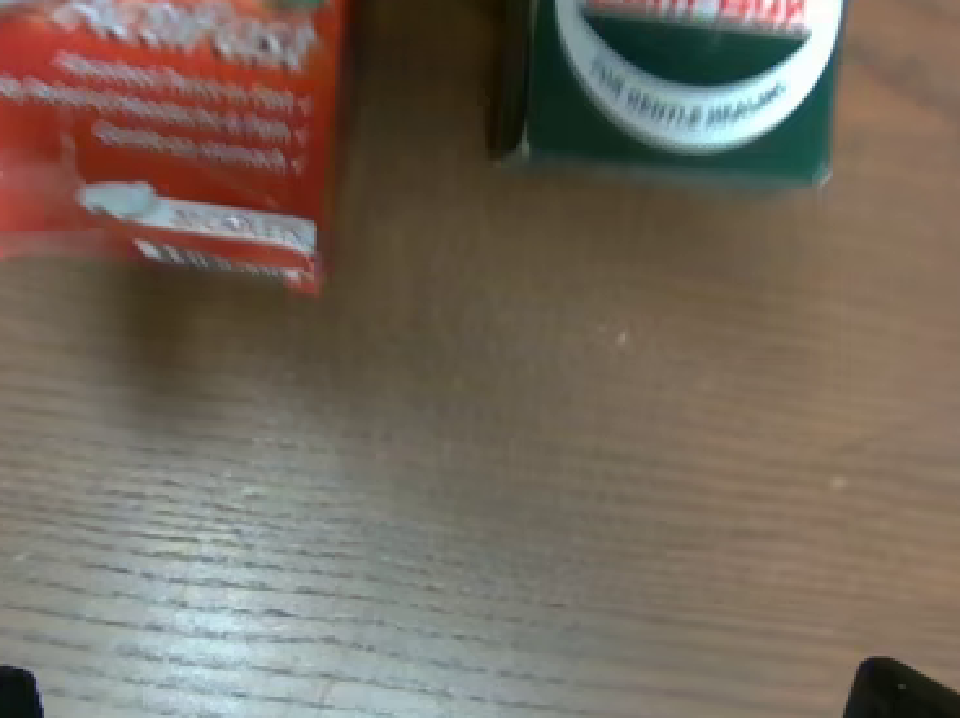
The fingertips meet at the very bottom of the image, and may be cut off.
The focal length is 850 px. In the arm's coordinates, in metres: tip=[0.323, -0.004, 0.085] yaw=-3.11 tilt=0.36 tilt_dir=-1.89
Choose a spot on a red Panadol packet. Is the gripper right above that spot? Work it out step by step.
Red Panadol packet: at (138, 86)
Spot straight below the gripper: (365, 509)
Gap right in the picture ≈ -0.040 m
Gap up in the picture ≈ 0.080 m
Picture right, in the arm's axes = (cos(yaw), sin(yaw)) = (cos(-3.11), sin(-3.11)) = (-1.000, -0.032)
Picture up, in the arm's axes = (-sin(yaw), cos(yaw)) = (0.032, -1.000)
Move = gap right × picture right + gap up × picture up = -0.040 × (-1.000, -0.032) + 0.080 × (0.032, -1.000) = (0.043, -0.079) m
New position = tip + move = (0.323, -0.004) + (0.043, -0.079) = (0.366, -0.083) m
Distance to move = √(0.043² + (-0.079)²) = 0.090 m
Lined up (within 0.02 m)? 0.090 ≥ 0.02, so no
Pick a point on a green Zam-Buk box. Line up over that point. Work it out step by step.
Green Zam-Buk box: at (673, 32)
Spot straight below the gripper: (365, 509)
Gap right in the picture ≈ 0.054 m
Gap up in the picture ≈ 0.096 m
Picture right, in the arm's axes = (cos(yaw), sin(yaw)) = (cos(-3.11), sin(-3.11)) = (-1.000, -0.032)
Picture up, in the arm's axes = (-sin(yaw), cos(yaw)) = (0.032, -1.000)
Move = gap right × picture right + gap up × picture up = 0.054 × (-1.000, -0.032) + 0.096 × (0.032, -1.000) = (-0.051, -0.098) m
New position = tip + move = (0.323, -0.004) + (-0.051, -0.098) = (0.272, -0.102) m
Distance to move = √((-0.051)² + (-0.098)²) = 0.110 m
Lined up before the move (within 0.02 m)? 0.110 ≥ 0.02, so no
